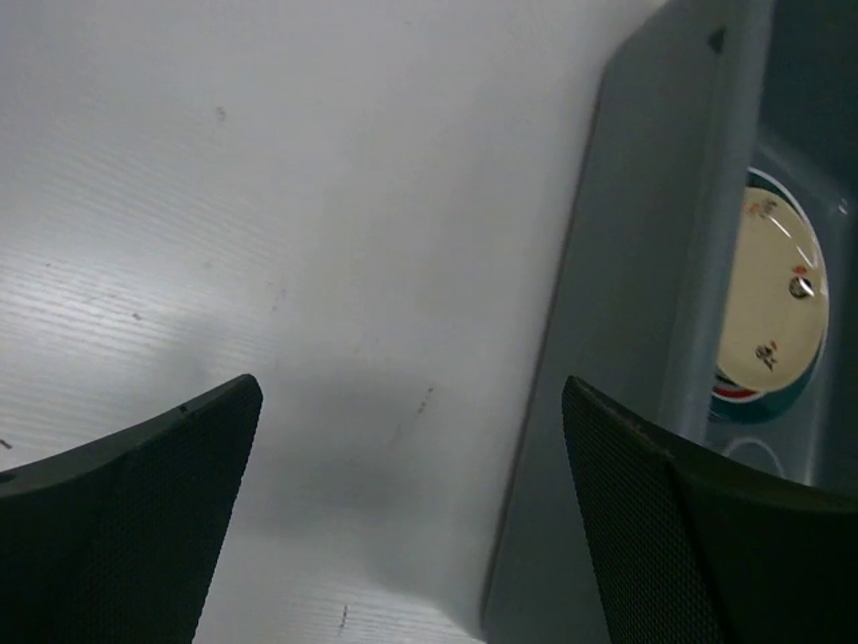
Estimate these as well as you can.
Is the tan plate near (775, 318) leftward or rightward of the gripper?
right
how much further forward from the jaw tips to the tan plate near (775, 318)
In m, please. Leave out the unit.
0.187
